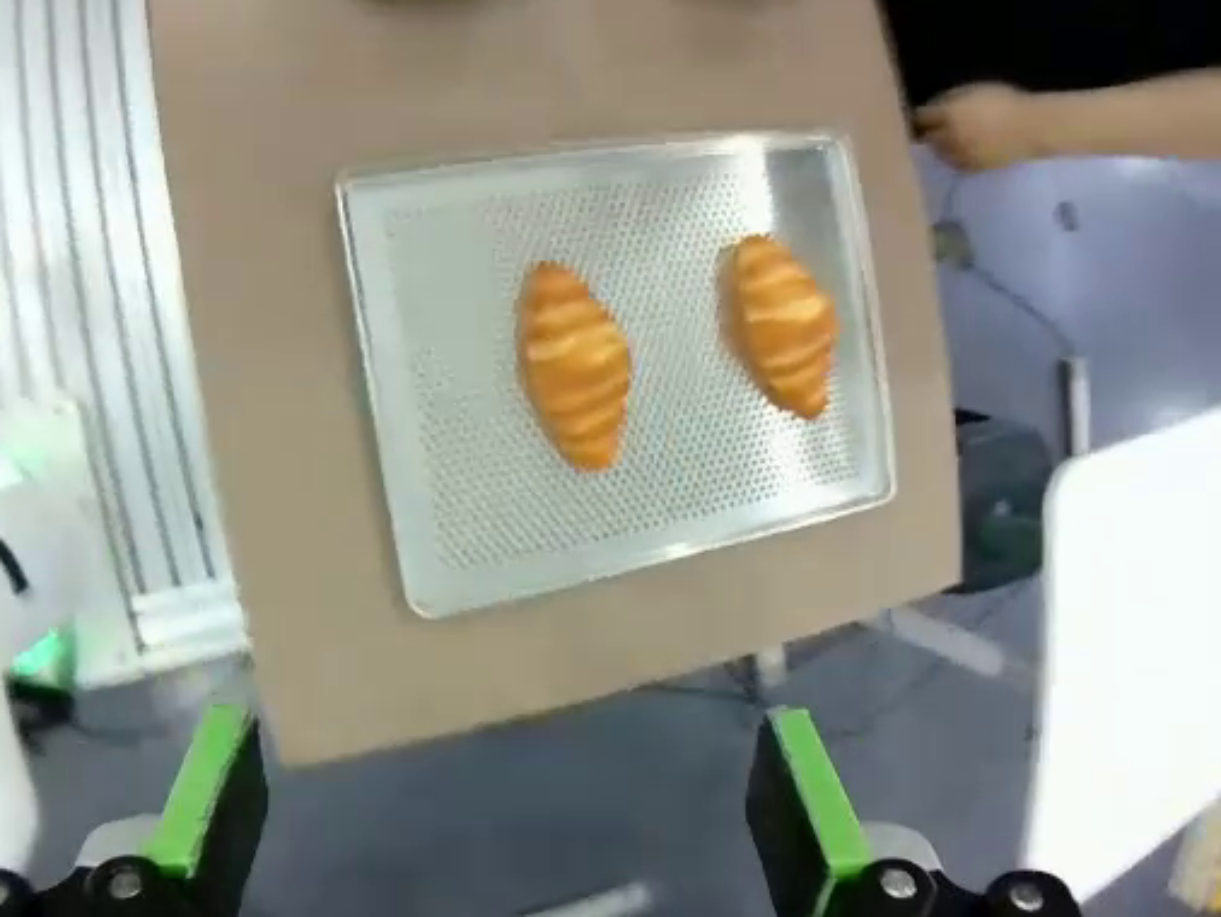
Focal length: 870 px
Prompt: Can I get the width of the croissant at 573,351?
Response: approximately 71 millimetres

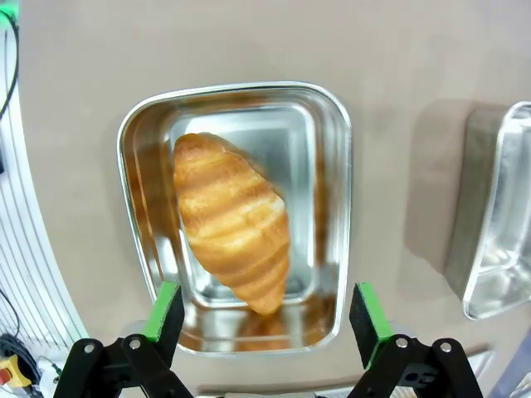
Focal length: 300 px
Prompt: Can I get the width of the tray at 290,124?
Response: approximately 127 millimetres

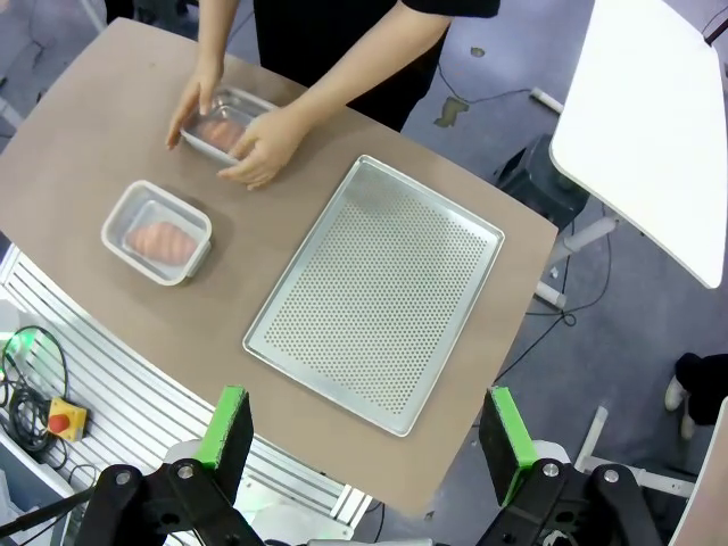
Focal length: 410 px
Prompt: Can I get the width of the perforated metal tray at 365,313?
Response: approximately 307 millimetres

